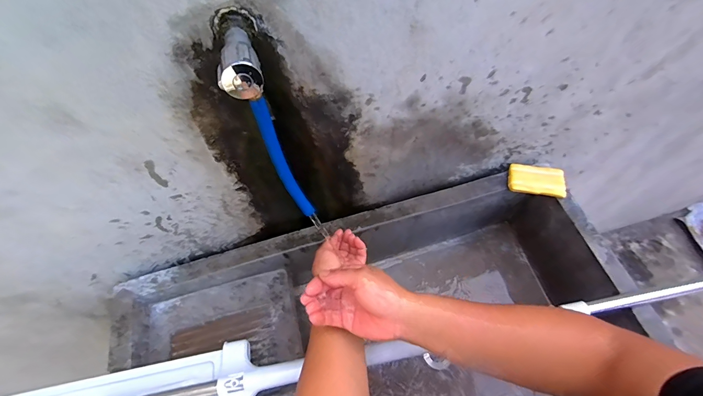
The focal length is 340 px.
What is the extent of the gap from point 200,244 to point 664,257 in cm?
162.7

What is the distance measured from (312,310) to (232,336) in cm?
29.6

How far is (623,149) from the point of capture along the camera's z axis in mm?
759

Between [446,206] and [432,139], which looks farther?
[446,206]

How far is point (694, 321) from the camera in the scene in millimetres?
1170

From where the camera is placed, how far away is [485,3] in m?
0.361

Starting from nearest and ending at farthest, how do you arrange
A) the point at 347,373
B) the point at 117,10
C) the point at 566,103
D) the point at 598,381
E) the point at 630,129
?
the point at 117,10
the point at 598,381
the point at 347,373
the point at 566,103
the point at 630,129

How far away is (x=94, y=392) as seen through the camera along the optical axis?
0.512 metres

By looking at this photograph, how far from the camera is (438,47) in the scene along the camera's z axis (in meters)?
0.396

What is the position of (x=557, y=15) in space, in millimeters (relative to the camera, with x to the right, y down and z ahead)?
(247, -218, 402)

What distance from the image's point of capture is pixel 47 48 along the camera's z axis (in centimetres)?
28.0

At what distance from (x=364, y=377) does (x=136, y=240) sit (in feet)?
1.349

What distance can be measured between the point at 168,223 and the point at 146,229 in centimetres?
3.4

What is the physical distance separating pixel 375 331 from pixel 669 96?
0.687m

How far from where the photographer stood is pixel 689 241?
4.229ft

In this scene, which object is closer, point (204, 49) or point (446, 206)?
point (204, 49)

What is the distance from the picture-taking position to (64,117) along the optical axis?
330 millimetres

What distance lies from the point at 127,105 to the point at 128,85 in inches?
1.05

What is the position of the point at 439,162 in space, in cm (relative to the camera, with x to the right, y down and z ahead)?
(15.7, -6.4, 60.2)

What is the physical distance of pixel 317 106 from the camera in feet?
1.369

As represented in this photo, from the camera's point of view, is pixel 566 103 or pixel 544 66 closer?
pixel 544 66

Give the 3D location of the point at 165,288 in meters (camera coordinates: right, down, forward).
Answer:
(-0.332, 0.162, 0.599)

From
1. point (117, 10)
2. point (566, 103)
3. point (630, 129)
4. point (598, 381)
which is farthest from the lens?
point (630, 129)
